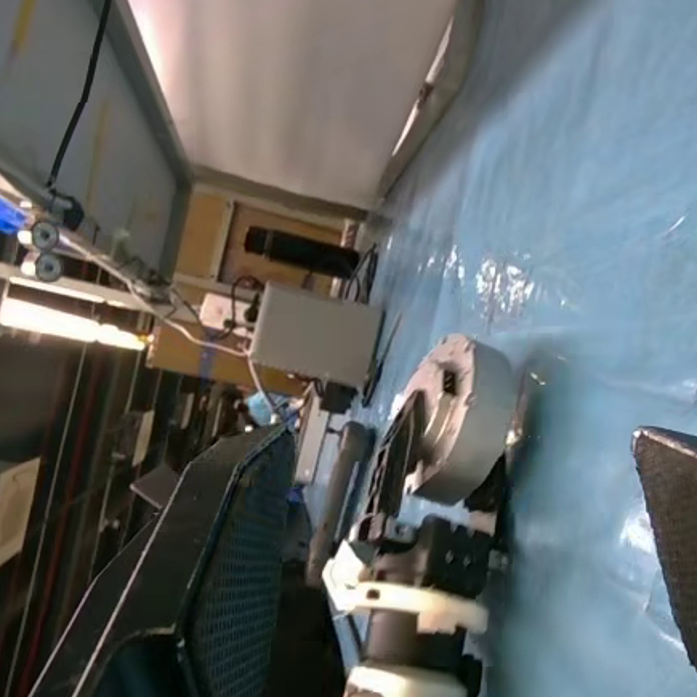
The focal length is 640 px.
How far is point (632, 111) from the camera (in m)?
0.29
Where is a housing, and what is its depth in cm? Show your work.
Location: (467, 407)
Endpoints: (430, 500), (475, 342)
Size in the image = sqrt((475 - 430)^2 + (500 - 342)^2) = 164 px
Real size ≈ 8.4 cm
Distance from the camera = focal length * real size / size in the image = 640 * 8.4 / 164 = 32.8 cm
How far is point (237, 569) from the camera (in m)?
0.07
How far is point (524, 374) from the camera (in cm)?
35.2
